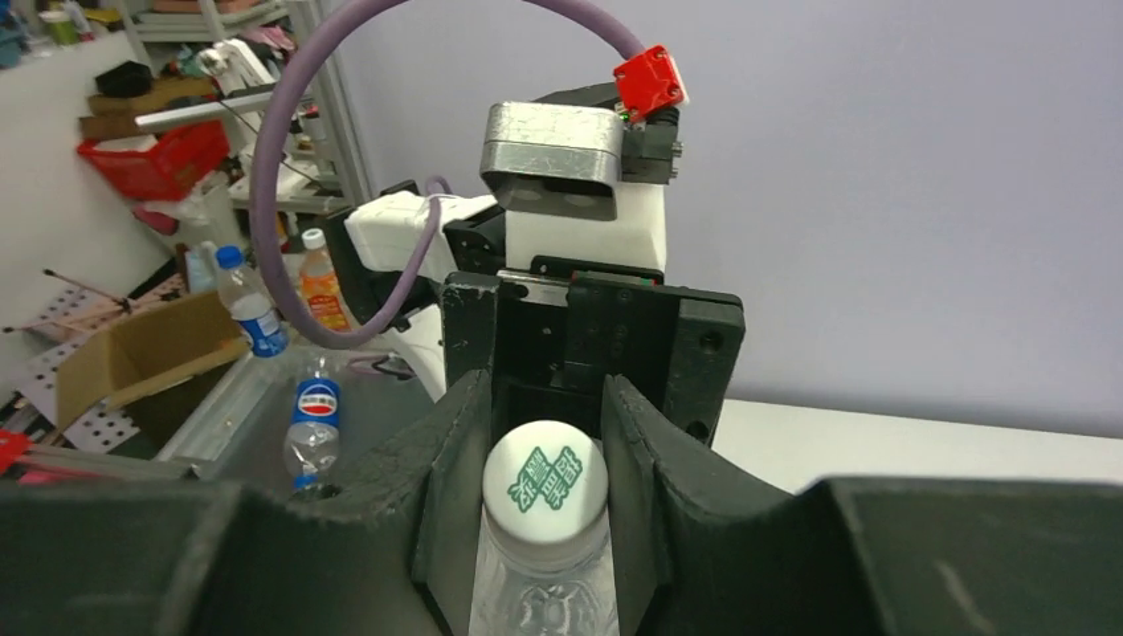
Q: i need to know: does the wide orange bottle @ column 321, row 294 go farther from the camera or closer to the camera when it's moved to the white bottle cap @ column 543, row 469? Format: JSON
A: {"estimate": "closer"}
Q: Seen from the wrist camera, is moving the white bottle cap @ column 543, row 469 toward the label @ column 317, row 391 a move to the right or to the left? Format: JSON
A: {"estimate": "left"}
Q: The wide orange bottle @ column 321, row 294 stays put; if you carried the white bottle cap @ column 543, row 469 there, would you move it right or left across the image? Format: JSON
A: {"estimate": "left"}
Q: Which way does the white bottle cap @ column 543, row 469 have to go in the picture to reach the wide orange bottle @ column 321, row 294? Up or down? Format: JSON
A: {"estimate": "up"}
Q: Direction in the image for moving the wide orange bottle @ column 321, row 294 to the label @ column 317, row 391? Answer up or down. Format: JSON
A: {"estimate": "down"}
